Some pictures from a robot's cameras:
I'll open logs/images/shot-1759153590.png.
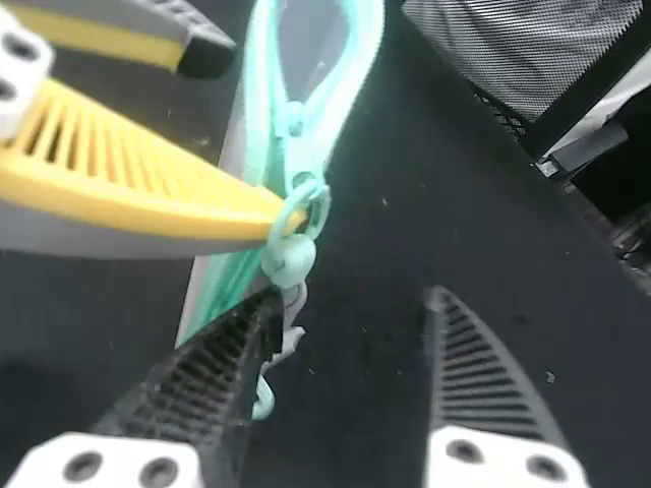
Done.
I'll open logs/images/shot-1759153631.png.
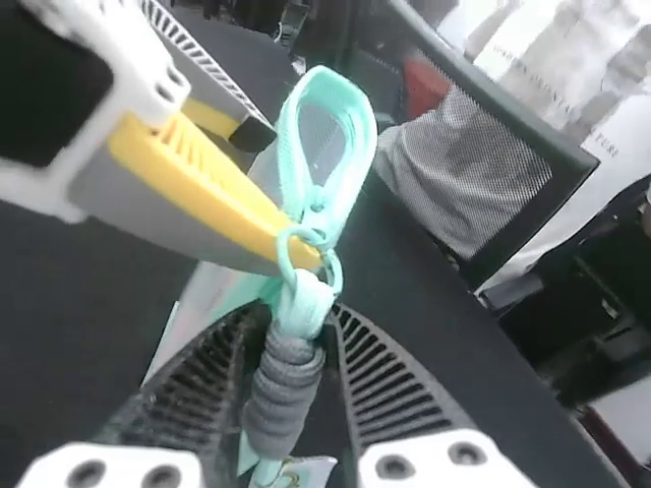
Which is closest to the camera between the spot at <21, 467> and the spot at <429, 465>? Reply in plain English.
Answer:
Of the spot at <21, 467> and the spot at <429, 465>, the shallower in depth is the spot at <429, 465>.
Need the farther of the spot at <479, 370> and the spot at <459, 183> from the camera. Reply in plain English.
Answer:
Between the spot at <479, 370> and the spot at <459, 183>, the more distant from the lens is the spot at <459, 183>.
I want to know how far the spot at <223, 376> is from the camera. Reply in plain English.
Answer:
The spot at <223, 376> sits 9.7cm from the camera.
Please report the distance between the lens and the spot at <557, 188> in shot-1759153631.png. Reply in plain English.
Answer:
The depth of the spot at <557, 188> in shot-1759153631.png is 57.2cm.
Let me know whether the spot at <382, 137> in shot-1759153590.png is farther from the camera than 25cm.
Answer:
Yes
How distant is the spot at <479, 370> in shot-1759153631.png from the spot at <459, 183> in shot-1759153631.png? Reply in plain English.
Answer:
The 3D distance between the spot at <459, 183> in shot-1759153631.png and the spot at <479, 370> in shot-1759153631.png comes to 35.0cm.
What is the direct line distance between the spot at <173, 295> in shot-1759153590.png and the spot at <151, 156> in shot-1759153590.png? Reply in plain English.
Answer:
The spot at <173, 295> in shot-1759153590.png and the spot at <151, 156> in shot-1759153590.png sit about 22.5cm from each other.
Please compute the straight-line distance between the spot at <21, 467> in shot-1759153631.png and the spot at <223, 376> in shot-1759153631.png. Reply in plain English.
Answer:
The estimated distance from the spot at <223, 376> in shot-1759153631.png to the spot at <21, 467> in shot-1759153631.png is 21.1cm.
